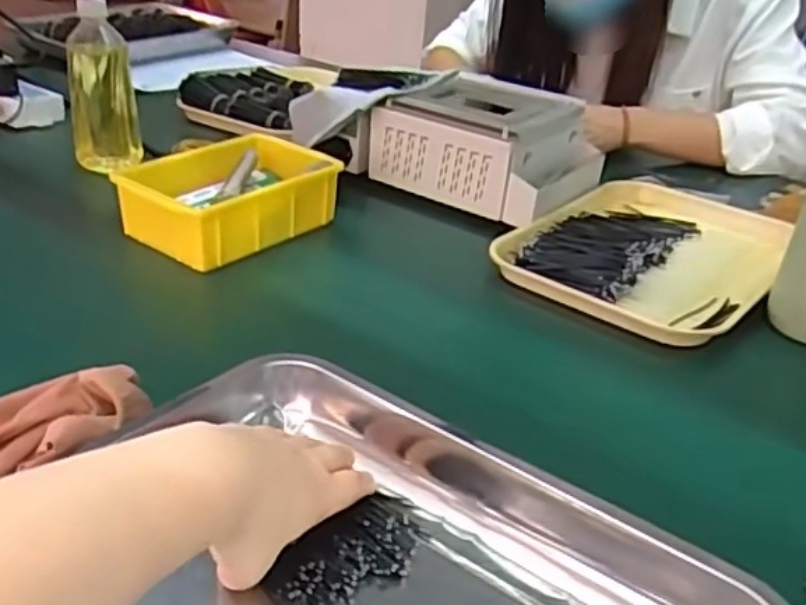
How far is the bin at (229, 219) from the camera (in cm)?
79.8
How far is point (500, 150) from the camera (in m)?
0.828
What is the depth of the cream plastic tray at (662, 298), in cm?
79.0
